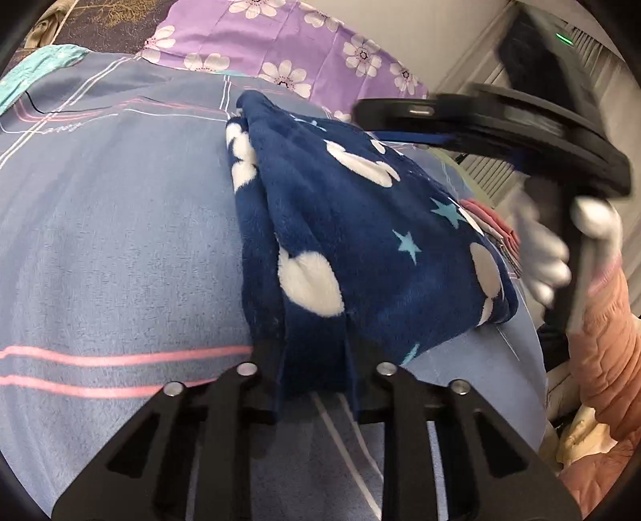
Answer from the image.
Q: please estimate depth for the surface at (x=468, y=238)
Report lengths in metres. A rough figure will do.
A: 0.21m
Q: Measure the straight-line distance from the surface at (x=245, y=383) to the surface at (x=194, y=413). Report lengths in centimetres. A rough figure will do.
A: 2cm
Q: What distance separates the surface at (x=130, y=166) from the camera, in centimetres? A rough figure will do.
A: 14cm
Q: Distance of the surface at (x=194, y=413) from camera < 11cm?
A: yes
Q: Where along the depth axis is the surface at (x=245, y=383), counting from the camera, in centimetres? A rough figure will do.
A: 7cm
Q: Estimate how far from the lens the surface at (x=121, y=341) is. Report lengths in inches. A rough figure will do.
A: 3in
